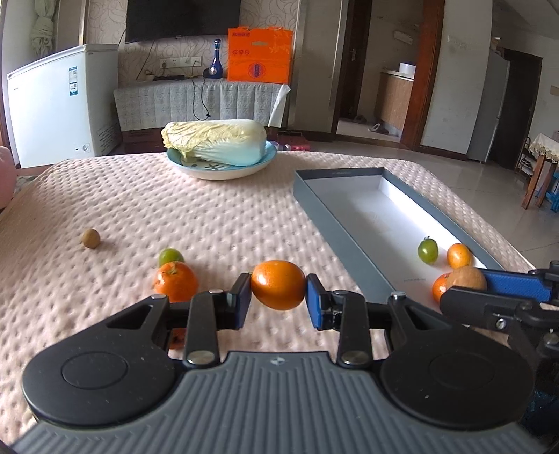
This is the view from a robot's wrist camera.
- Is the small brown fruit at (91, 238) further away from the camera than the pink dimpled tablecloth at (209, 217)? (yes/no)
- No.
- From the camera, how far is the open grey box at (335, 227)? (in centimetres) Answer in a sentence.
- The open grey box at (335, 227) has a depth from the camera of 28.3 cm.
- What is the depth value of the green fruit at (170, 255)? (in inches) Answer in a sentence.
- Measured from the camera, the green fruit at (170, 255) is 9.3 in away.
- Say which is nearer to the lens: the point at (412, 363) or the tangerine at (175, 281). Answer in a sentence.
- Of the two, the point at (412, 363) and the tangerine at (175, 281), the one nearest the camera is the point at (412, 363).
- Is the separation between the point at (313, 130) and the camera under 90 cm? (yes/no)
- No.
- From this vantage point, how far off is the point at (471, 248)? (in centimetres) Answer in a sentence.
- In this image, the depth of the point at (471, 248) is roughly 27.1 cm.
